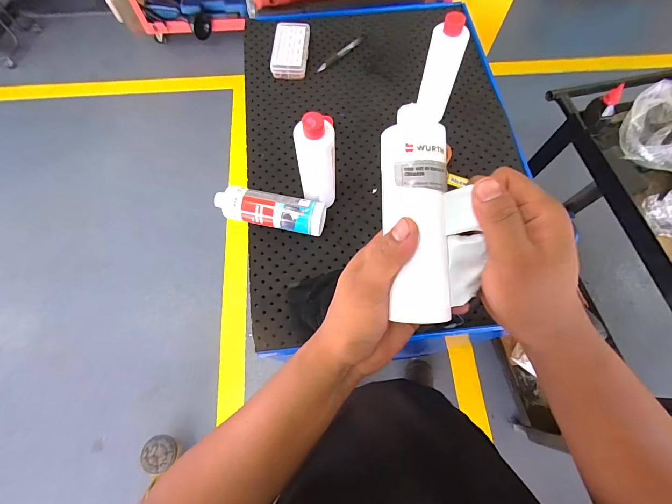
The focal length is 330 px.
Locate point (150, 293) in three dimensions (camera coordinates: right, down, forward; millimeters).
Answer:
(-839, 188, 1483)

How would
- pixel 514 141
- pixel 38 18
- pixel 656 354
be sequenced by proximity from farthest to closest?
1. pixel 38 18
2. pixel 656 354
3. pixel 514 141

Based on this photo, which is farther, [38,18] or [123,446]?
[38,18]

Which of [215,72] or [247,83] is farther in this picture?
[215,72]

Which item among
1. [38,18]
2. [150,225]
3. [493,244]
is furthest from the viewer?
[38,18]

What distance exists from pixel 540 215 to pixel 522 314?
0.069 metres

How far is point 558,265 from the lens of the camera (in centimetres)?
21.0

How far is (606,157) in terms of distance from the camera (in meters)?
0.698

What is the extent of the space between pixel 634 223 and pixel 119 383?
1.742 meters

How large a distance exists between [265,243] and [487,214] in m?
0.353

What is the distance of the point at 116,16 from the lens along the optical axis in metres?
1.910

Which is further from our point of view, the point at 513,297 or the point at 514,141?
the point at 514,141

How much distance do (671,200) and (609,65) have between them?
2.272 ft

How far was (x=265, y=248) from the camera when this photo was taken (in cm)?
50.4

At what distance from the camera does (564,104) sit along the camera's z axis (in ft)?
2.602

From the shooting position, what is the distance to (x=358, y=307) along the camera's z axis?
0.241 meters

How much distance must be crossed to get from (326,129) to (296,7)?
538mm

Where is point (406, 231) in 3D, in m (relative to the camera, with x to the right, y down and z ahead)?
(0.048, -0.014, 0.223)

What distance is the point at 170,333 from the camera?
4.633ft

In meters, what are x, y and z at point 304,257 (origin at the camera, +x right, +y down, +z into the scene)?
(-0.048, 0.009, 0.501)

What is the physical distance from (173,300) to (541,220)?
1.513 meters

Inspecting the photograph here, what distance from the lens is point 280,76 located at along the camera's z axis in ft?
2.044

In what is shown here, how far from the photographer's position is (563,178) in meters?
1.244
